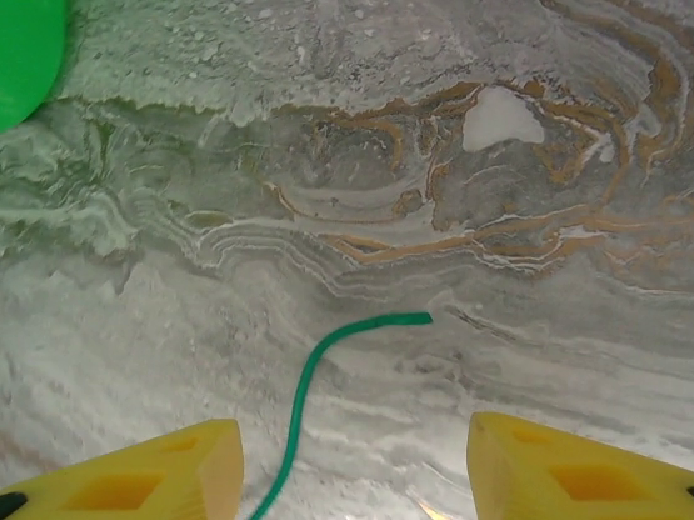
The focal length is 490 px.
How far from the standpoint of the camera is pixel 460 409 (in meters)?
0.135

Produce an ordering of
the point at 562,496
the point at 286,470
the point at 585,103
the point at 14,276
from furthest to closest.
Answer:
the point at 14,276 → the point at 286,470 → the point at 585,103 → the point at 562,496

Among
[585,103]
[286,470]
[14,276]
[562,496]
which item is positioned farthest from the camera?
[14,276]

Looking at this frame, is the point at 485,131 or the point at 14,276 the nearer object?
the point at 485,131

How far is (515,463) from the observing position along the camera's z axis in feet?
0.232

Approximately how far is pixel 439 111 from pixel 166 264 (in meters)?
0.100

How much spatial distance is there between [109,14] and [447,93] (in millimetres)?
125

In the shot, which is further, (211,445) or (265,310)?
(265,310)

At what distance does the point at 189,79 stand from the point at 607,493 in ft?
0.525

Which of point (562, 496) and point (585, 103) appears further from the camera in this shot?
point (585, 103)

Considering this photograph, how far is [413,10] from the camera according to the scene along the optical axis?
0.142m

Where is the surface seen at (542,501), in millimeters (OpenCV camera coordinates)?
(25, 31, 61)

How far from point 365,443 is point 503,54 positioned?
117mm

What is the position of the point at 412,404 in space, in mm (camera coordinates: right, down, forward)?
(18, 41, 139)

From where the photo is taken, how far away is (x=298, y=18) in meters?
0.152

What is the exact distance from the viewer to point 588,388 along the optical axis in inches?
4.96

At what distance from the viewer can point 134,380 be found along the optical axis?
0.165 meters

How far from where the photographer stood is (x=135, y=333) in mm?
165

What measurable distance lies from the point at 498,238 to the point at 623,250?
0.103 feet

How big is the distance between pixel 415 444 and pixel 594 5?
12.9cm

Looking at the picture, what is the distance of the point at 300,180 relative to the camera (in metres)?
0.150

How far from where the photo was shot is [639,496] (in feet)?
0.209

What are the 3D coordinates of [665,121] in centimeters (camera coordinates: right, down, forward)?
(8.1, -3.5, 12.3)
